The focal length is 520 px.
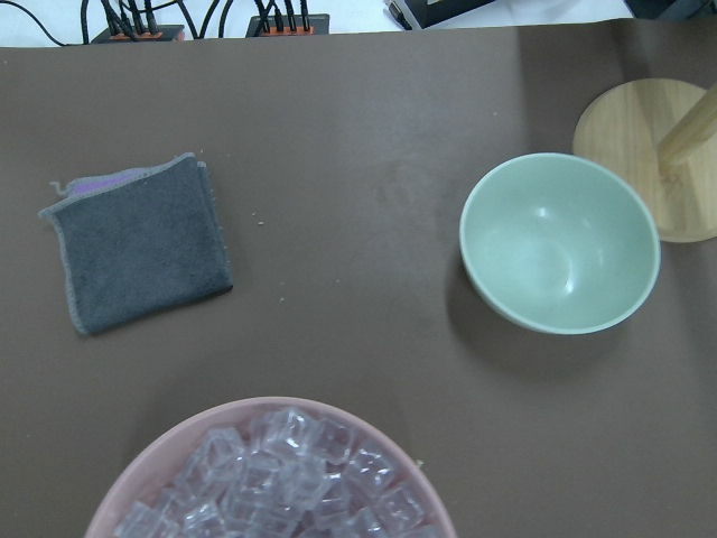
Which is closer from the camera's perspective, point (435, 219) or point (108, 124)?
point (435, 219)

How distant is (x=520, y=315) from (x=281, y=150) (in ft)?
0.794

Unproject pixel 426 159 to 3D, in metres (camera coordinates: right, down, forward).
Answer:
(0.056, -0.091, 0.439)

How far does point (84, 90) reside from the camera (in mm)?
471

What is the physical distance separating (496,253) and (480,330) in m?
0.059

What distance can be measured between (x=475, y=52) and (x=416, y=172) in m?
0.135

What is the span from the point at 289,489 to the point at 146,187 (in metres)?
0.270

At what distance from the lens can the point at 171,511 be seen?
302 millimetres

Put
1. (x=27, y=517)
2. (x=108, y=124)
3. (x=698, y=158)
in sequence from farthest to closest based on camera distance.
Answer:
(x=108, y=124)
(x=698, y=158)
(x=27, y=517)

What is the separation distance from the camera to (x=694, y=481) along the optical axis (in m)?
0.355

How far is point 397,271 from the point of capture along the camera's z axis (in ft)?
1.340

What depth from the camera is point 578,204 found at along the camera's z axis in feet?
1.279

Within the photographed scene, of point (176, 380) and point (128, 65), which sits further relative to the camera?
point (128, 65)

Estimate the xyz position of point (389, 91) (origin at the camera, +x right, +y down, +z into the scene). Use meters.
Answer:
(0.026, -0.157, 0.462)

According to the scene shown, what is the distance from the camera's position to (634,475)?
14.05 inches

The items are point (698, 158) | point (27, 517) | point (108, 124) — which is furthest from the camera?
point (108, 124)

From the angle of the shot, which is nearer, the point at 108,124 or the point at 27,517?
the point at 27,517

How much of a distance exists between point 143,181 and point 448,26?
39.5 cm

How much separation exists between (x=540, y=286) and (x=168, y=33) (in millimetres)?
493

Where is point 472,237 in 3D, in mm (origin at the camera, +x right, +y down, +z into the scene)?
(81, -22, 374)

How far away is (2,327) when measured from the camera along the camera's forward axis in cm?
40.3

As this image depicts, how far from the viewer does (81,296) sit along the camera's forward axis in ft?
1.302

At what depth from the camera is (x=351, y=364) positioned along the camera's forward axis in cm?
38.6
